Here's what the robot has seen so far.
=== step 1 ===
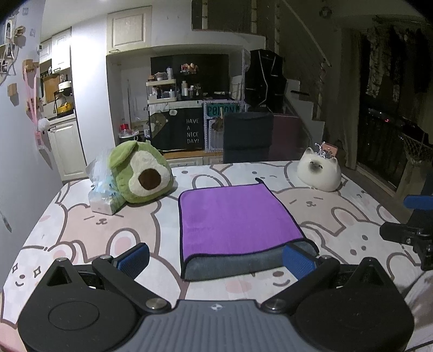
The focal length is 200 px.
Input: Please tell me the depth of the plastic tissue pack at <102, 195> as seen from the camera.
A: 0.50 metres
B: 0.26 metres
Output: A
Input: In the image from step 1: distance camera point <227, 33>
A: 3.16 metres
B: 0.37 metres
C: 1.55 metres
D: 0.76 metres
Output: C
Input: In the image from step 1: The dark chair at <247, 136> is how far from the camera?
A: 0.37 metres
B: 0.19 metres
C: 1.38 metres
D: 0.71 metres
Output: C
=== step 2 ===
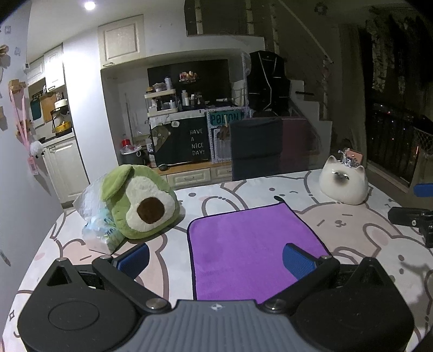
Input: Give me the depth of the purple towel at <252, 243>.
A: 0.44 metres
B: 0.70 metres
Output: A
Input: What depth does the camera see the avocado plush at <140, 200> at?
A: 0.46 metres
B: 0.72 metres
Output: A
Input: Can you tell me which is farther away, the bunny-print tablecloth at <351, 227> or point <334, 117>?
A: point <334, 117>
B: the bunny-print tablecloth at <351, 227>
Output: A
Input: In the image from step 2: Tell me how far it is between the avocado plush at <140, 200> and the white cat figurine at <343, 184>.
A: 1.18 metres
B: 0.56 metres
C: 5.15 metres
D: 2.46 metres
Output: B
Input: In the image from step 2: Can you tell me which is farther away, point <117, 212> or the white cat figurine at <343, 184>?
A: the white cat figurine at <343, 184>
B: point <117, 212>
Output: A
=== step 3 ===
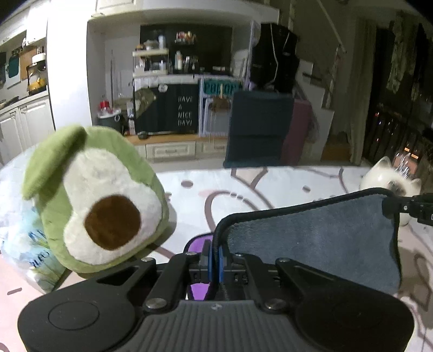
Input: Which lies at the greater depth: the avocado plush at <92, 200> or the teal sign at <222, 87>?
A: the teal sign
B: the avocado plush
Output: A
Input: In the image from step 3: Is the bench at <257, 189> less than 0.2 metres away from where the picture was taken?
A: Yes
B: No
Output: B
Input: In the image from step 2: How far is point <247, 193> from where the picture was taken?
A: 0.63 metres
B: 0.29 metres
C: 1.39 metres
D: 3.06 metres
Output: A
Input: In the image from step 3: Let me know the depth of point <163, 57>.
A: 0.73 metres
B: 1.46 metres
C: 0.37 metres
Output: B
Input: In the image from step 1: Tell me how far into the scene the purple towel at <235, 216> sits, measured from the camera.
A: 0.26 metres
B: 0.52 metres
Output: B
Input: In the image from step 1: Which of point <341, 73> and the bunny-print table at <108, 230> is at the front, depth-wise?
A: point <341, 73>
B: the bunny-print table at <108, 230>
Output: B
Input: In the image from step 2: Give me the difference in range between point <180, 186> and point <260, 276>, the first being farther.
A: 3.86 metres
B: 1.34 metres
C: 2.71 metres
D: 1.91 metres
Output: D
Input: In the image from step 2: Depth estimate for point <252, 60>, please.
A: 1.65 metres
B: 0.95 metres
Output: A
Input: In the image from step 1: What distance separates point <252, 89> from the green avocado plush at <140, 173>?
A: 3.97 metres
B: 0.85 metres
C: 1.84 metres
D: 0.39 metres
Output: C
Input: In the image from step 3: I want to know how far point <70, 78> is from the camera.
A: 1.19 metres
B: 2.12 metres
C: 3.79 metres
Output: A
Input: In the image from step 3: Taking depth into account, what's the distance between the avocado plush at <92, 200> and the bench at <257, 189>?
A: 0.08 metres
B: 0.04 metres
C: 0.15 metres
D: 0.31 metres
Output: D
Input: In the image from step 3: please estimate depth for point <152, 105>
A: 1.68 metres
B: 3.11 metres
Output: A
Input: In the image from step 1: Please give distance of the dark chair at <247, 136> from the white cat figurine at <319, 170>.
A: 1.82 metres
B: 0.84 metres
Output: B
